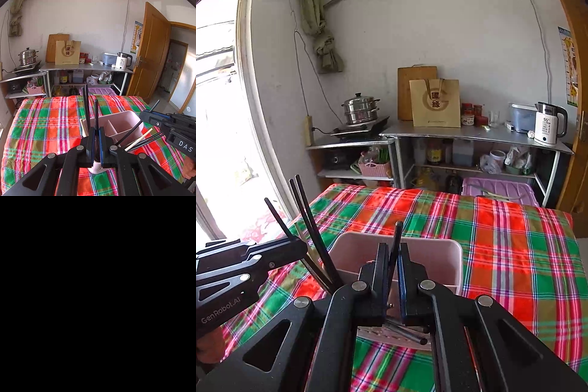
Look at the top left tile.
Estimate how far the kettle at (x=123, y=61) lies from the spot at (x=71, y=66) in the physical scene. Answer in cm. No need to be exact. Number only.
64
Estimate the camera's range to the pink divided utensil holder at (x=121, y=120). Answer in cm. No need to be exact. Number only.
25
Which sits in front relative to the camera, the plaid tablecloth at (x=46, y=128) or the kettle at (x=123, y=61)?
plaid tablecloth
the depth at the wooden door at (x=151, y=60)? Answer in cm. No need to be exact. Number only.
124
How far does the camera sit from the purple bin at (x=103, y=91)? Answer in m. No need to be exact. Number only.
1.42
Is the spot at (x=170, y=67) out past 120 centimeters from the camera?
Yes
